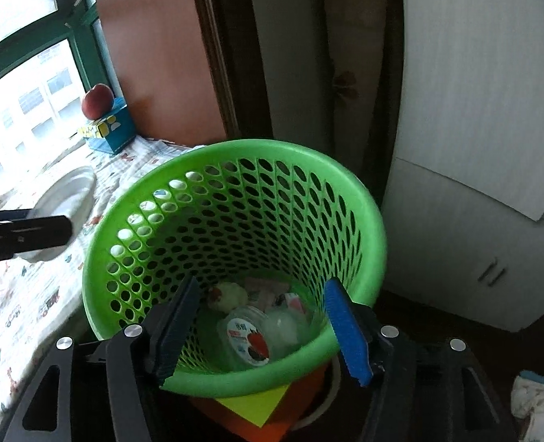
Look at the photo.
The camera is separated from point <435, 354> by 64 millimetres.
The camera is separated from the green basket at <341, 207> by 240 millimetres.
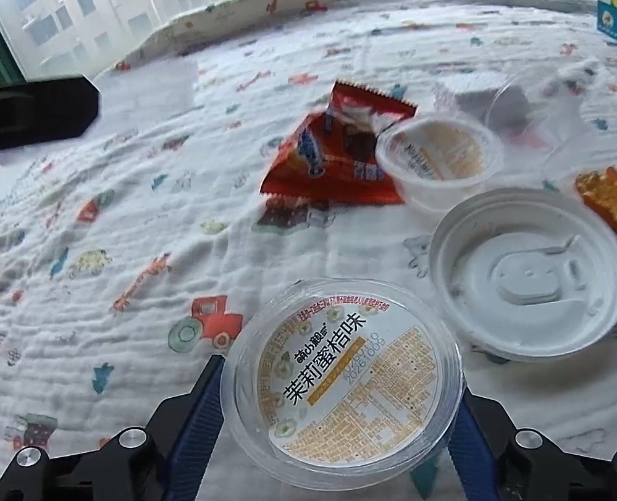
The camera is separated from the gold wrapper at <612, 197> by 158 millimetres.
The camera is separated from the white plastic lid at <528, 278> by 159 millimetres.
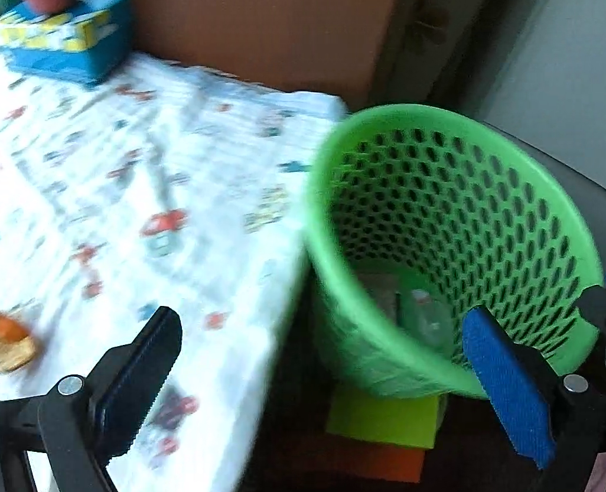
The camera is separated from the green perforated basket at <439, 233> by 423 millimetres.
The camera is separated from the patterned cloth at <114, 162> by 297 millimetres.
